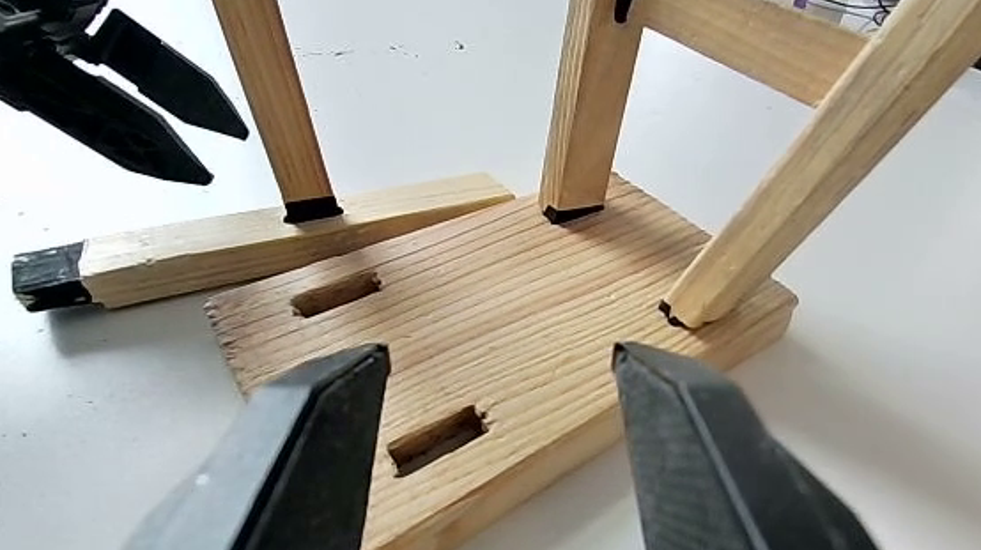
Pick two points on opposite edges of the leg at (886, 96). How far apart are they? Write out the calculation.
Real size ≈ 2.5 cm
Edge pixels: (850, 65), (915, 121)
Size in the image = sqrt((915 - 850)^2 + (121 - 65)^2) = 86 px
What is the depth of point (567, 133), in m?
0.254
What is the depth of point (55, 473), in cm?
19.0
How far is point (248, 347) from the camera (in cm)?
20.4
